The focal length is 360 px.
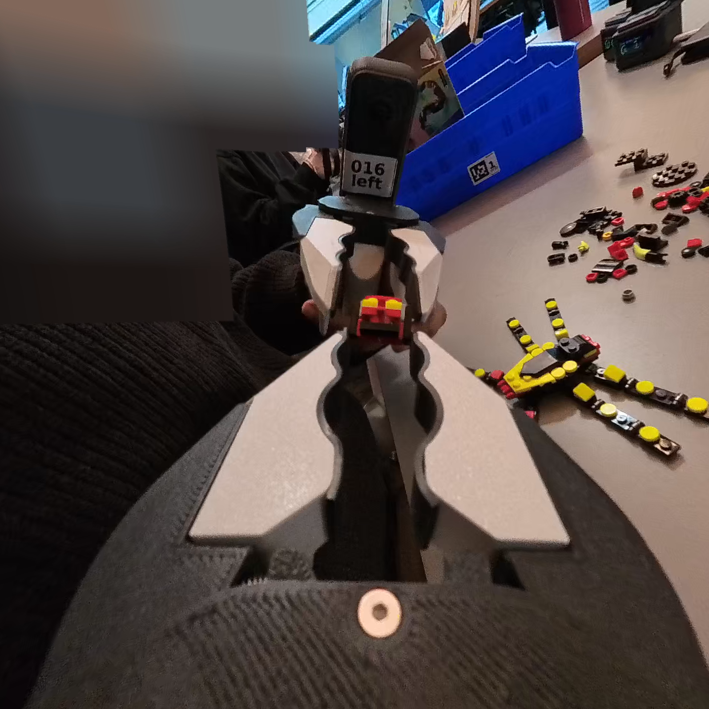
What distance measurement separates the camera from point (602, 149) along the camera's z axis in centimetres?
41.8

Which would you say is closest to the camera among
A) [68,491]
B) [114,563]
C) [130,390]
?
[114,563]

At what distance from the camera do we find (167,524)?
0.067m

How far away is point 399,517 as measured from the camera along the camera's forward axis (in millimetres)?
233

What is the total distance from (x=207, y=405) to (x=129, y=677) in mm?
203

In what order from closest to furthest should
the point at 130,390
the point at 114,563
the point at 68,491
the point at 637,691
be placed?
the point at 637,691
the point at 114,563
the point at 68,491
the point at 130,390

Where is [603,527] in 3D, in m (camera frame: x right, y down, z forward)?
(0.046, 0.032, 0.061)

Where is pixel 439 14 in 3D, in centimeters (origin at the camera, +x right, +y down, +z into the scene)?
(106.4, -409.0, 439.6)

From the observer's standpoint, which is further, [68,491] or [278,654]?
[68,491]

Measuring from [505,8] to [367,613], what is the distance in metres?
5.351

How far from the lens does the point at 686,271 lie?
0.233 meters

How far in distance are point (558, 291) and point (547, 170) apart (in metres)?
0.268

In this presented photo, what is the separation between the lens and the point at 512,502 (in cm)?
6.6

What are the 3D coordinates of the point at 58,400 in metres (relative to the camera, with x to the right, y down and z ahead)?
(-0.129, 0.021, 0.169)

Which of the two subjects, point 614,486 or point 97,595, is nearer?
point 97,595

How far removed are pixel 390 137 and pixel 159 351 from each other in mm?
204

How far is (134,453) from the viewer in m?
0.188

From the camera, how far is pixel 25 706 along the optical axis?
0.411 feet

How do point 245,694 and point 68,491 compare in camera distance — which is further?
point 68,491

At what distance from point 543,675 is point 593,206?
42.1 centimetres

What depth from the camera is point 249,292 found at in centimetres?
42.5

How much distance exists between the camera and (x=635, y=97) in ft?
1.518

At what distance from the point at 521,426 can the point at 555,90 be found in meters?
0.540
